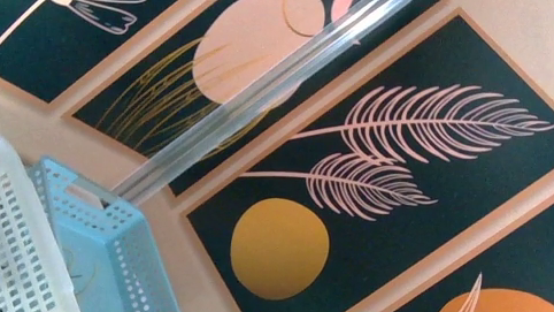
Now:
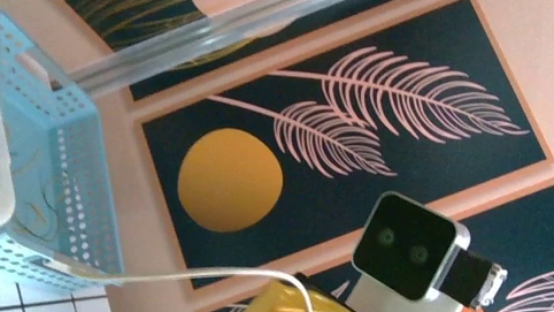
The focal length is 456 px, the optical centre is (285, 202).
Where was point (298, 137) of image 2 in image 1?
[332, 190]
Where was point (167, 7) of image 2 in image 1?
[184, 107]
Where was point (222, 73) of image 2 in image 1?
[247, 150]
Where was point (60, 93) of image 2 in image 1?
[109, 210]
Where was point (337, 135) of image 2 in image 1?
[368, 178]
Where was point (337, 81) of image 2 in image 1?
[355, 127]
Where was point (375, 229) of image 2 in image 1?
moved
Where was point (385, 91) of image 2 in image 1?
[404, 124]
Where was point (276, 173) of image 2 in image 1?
[320, 229]
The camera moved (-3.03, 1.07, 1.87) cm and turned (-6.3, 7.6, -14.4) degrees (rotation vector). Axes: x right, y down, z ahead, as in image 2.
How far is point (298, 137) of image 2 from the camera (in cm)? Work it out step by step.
Match in image 1: (332, 190)
Lens distortion: small
With the camera's turn undone = (332, 190) rotated by (6.3, -7.6, 14.4) degrees = (280, 145)
Shift in x = 280 - 298 = -18 px
Pixels from centre = 280 - 285 = -5 px
Depth = (focal length × move right - pixels from centre × move ahead) / shift = (456 × (-3.03) - (-5) × 1.87) / (-18) = (-1381.68 - (-9.35)) / (-18) = -1372.33 / (-18) = 76.2 cm
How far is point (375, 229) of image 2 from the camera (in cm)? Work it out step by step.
Match in image 1: it moved, so can't triangulate
Depth ≈ 21.9 cm
